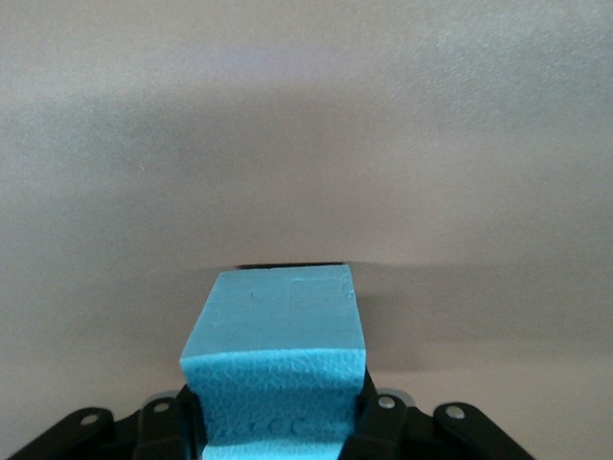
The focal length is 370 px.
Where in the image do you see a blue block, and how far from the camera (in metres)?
(279, 364), 0.112 metres

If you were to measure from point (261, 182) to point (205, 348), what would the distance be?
77 millimetres

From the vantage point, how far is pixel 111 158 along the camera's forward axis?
0.546ft

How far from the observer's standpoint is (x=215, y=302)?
0.142 meters

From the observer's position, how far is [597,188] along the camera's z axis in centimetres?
15.3

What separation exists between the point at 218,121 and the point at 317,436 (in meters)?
0.126

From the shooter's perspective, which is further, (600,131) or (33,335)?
(33,335)

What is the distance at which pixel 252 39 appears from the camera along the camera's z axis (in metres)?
0.146

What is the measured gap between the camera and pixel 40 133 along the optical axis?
0.165 m

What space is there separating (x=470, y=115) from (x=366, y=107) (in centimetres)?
4.2

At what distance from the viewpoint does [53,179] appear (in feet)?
0.565

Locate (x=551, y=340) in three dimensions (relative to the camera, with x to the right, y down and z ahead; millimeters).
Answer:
(118, 53, 179)

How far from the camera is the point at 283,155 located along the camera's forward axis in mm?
160

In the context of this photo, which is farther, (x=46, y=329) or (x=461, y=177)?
(x=46, y=329)

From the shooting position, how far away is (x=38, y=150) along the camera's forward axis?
16.8 centimetres

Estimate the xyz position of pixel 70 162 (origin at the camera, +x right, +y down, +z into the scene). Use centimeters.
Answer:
(-10.9, -3.2, 16.9)

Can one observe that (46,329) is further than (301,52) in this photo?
Yes

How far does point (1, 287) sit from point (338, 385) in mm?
192
